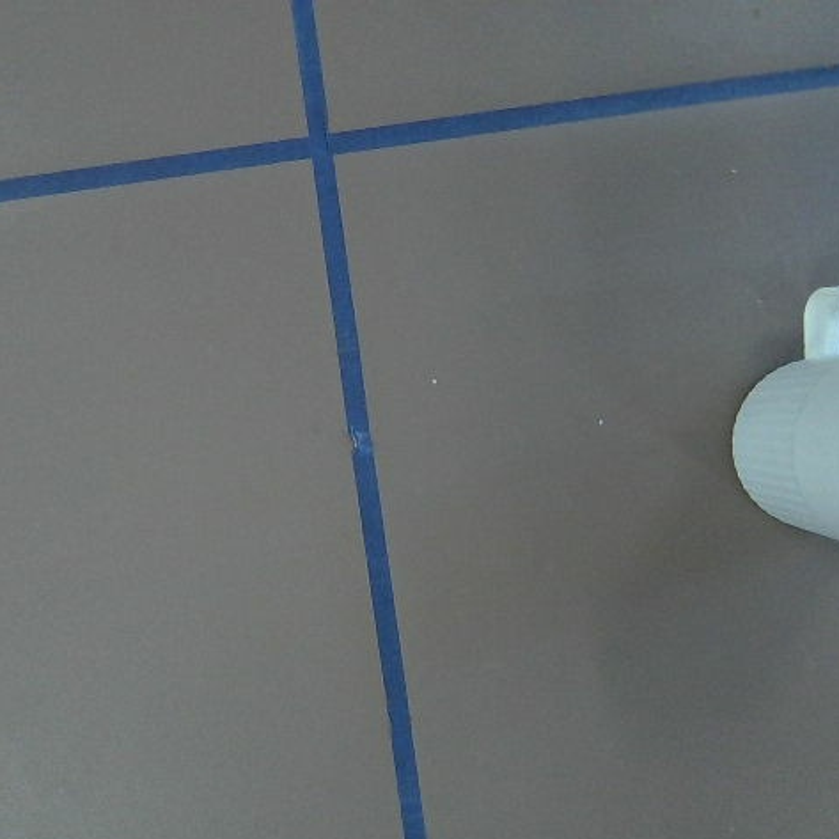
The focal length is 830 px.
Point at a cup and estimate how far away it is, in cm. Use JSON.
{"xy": [804, 417], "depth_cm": 32.1}
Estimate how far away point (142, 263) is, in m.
0.377
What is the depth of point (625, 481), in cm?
37.8
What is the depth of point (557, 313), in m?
0.377
